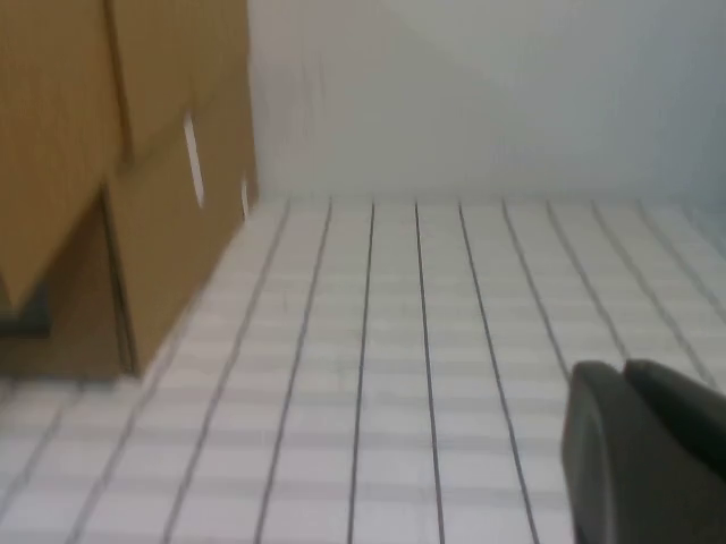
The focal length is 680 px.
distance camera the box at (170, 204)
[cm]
52.9 cm
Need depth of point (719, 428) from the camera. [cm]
8.9 cm
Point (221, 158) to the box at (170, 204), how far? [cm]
13.2 cm
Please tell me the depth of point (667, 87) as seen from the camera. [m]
0.705 m
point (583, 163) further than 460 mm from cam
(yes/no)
yes
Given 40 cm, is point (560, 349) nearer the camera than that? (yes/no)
no
